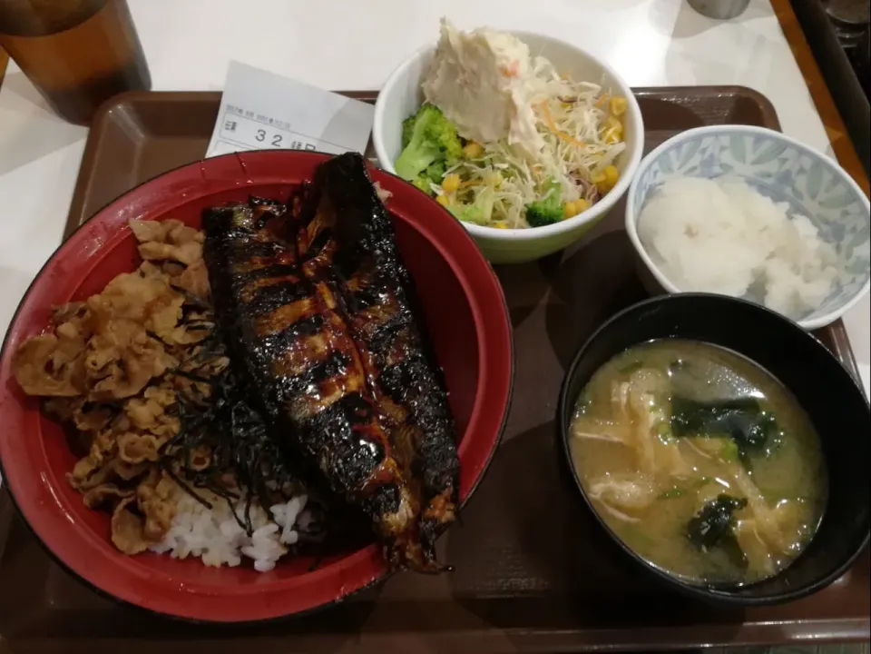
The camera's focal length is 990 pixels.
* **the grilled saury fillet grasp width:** 2.4 inches
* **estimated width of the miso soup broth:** 3.7 inches
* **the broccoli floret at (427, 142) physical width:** 1.2 inches
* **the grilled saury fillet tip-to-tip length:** 5.4 inches
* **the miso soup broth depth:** 13.6 inches
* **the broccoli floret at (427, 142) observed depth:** 16.1 inches
